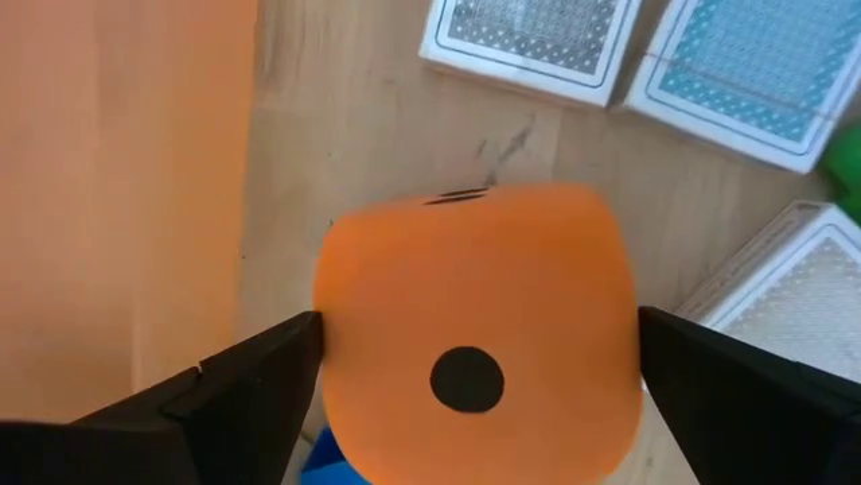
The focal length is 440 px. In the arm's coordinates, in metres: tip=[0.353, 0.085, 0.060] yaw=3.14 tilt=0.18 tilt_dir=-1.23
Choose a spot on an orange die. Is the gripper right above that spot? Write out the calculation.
Orange die: pixel (470, 270)
Going straight down, the gripper lands at: (474, 323)
Gap right in the image: about -0.002 m
Gap up in the image: about 0.016 m
Image right, in the arm's axes = (cos(yaw), sin(yaw)) = (cos(3.14), sin(3.14)) = (-1.000, 0.002)
Image up, in the arm's axes = (-sin(yaw), cos(yaw)) = (-0.002, -1.000)
Move = gap right * image right + gap up * image up = -0.002 * (-1.000, 0.002) + 0.016 * (-0.002, -1.000) = (0.002, -0.016) m
New position = tip + move = (0.353, 0.085) + (0.002, -0.016) = (0.355, 0.069) m
Distance to move = sqrt(0.002^2 + (-0.016)^2) = 0.016 m
Lined up (within 0.02 m)? 0.016 < 0.02, so yes
